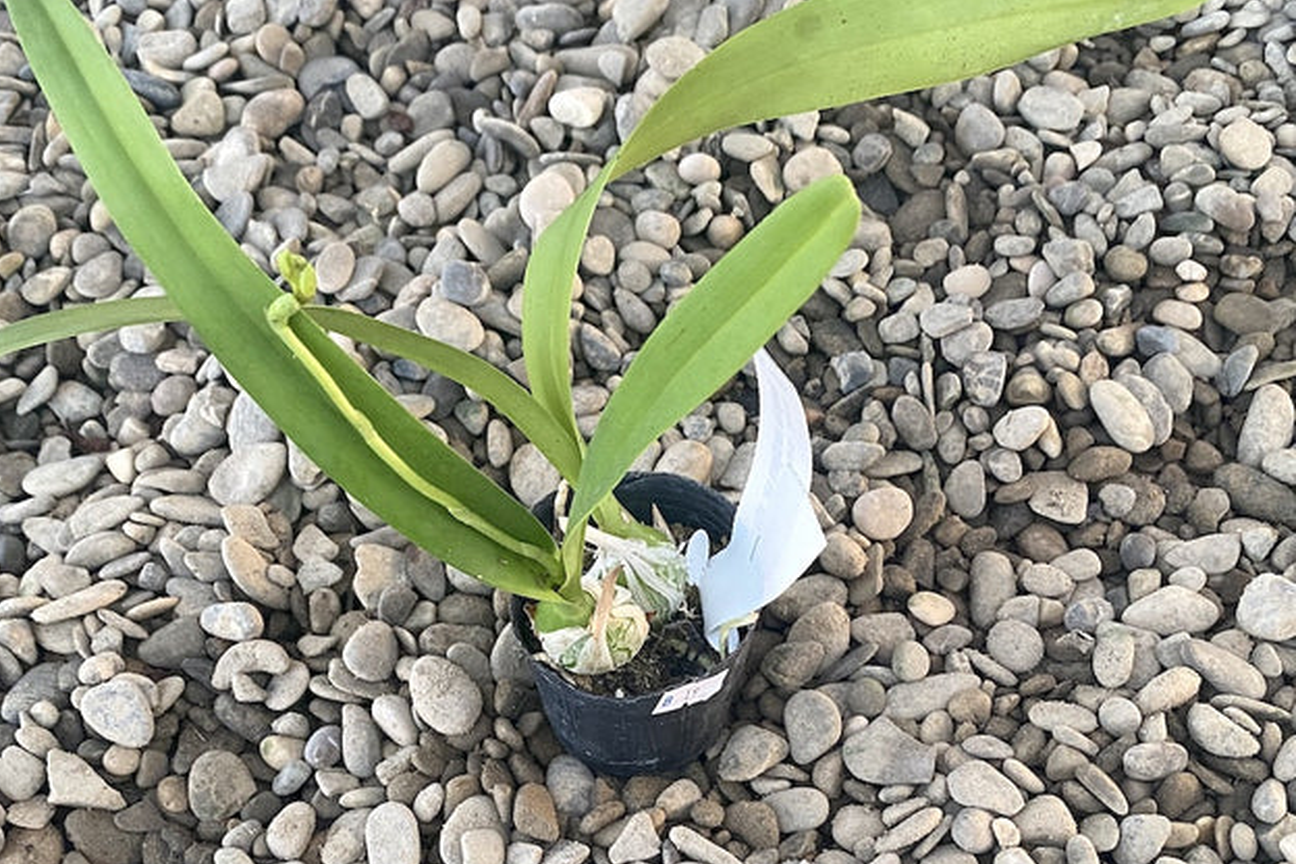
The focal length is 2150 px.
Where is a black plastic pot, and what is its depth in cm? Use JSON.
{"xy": [667, 707], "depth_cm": 74.4}
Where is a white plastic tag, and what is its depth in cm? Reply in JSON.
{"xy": [763, 518], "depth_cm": 71.3}
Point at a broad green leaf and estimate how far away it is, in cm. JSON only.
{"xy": [848, 73], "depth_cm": 68.2}
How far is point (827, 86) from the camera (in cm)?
68.1
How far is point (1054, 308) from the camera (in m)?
0.90
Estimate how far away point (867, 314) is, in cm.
90.4
